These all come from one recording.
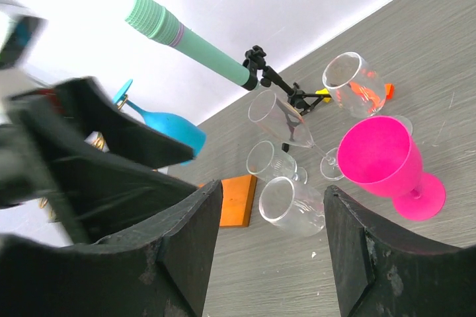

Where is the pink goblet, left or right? right
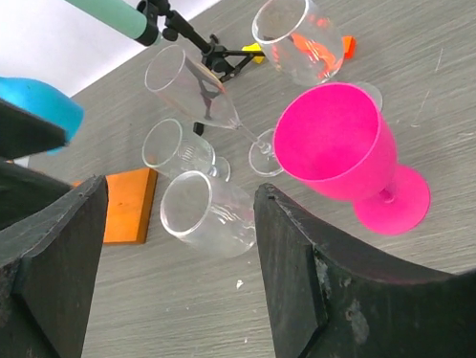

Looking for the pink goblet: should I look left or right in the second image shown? right
